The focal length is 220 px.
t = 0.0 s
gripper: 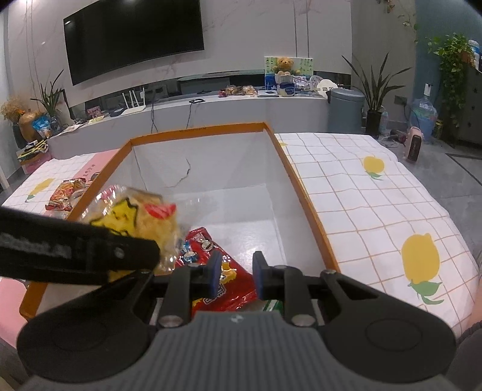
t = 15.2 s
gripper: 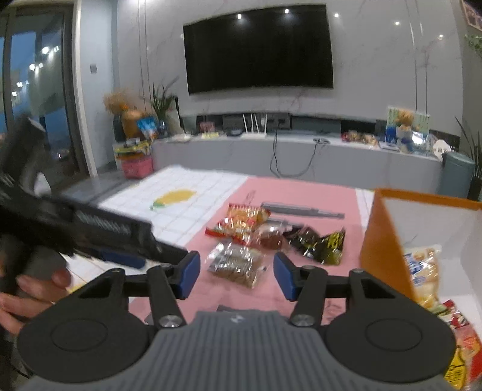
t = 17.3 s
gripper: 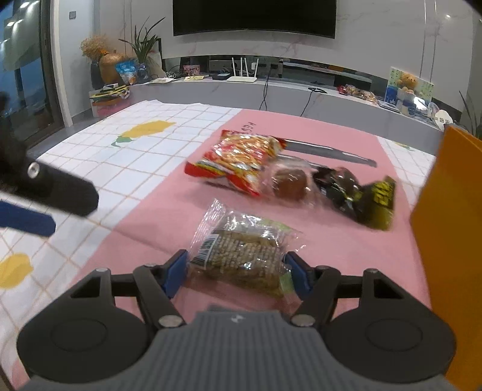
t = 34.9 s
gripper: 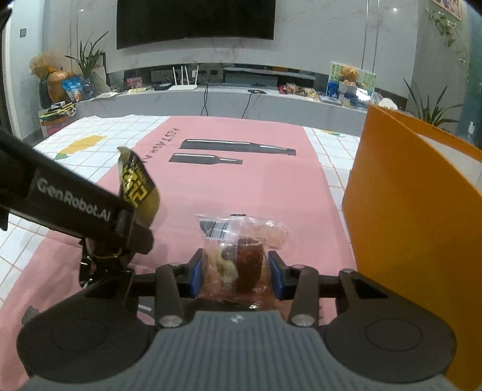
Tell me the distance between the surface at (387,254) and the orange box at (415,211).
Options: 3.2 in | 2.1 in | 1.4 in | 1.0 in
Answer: 1.4 in
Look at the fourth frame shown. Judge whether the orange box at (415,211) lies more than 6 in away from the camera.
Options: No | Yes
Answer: No
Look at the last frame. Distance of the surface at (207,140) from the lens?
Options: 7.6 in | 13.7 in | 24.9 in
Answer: 13.7 in
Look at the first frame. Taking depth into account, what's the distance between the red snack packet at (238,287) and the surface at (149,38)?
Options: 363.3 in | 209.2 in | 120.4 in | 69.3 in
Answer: 69.3 in
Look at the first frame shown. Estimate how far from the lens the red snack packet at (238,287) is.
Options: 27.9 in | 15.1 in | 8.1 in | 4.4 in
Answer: 8.1 in
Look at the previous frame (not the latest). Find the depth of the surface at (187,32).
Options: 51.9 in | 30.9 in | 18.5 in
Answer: 51.9 in
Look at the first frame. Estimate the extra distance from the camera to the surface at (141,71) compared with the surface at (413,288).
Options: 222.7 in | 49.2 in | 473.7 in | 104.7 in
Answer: 49.2 in
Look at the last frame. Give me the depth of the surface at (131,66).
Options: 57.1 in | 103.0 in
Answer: 57.1 in
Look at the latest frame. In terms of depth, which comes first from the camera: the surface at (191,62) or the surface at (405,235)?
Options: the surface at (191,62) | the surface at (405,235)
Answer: the surface at (405,235)
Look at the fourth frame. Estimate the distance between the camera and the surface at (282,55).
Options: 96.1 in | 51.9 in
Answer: 51.9 in
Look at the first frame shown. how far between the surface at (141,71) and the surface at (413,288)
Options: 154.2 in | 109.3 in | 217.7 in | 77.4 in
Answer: 77.4 in
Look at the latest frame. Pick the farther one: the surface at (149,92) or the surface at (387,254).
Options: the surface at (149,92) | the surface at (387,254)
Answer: the surface at (149,92)
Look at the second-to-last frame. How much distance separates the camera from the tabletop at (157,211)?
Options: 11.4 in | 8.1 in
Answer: 8.1 in
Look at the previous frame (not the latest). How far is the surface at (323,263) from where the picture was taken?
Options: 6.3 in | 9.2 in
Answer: 6.3 in
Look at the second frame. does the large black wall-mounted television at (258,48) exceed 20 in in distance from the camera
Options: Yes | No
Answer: Yes
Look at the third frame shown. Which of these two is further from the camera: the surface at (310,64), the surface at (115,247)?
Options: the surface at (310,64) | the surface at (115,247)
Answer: the surface at (310,64)
